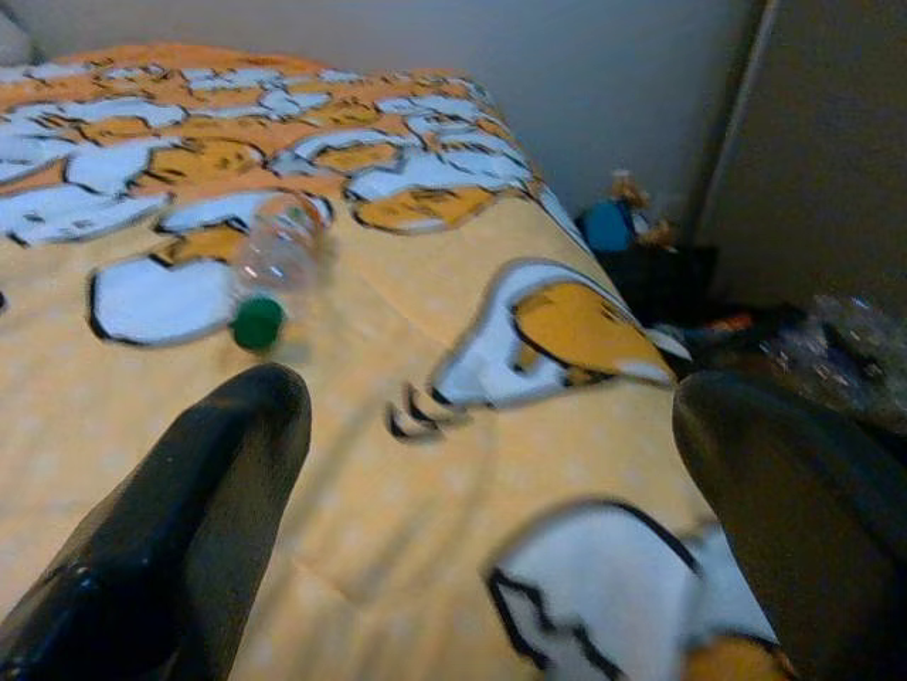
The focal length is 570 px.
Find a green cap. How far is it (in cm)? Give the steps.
Position in the image: (257, 321)
Edge pixels: (246, 349), (266, 297)
Span in the image = √((266 - 246)² + (349 - 297)²) = 56 px
True span ≈ 2.9 cm
Depth = focal length · true span / span in the image = 570 · 2.9 / 56 = 29.5 cm
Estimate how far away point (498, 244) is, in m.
0.41
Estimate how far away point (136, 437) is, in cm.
26.0
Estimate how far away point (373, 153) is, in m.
0.60
